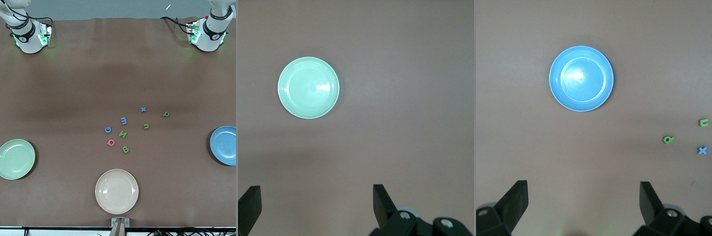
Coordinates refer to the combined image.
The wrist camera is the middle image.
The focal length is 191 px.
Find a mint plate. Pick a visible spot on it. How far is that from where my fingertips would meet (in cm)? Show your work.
Where the fingertips would meet: pixel (317, 188), depth ≈ 16.4 cm
Mint plate: pixel (308, 88), depth ≈ 63.0 cm
Ahead = object depth - fingertip depth = 63.0 - 16.4 = 46.6 cm
Right of the fingertips ≈ -6.1 cm
Down from the fingertips ≈ -16.1 cm
Total distance = sqrt(ahead^2 + right^2 + down^2) = sqrt(46.6^2 + (-6.1)^2 + (-16.1)^2) = 49.7 cm
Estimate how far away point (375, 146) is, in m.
0.649
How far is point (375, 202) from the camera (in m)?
0.139
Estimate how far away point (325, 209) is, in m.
0.668
